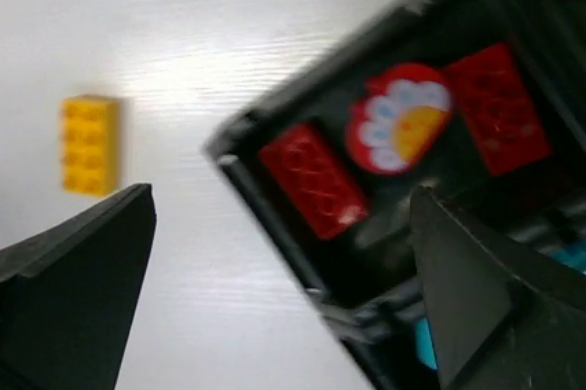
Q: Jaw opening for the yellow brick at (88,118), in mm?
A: The width across the yellow brick at (88,118) works out to 37 mm.
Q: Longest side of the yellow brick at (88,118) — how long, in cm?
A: The estimate for the length of the yellow brick at (88,118) is 6.5 cm.
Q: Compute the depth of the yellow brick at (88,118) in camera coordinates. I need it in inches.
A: Along the camera's viewing axis, the yellow brick at (88,118) is 13.8 in out.
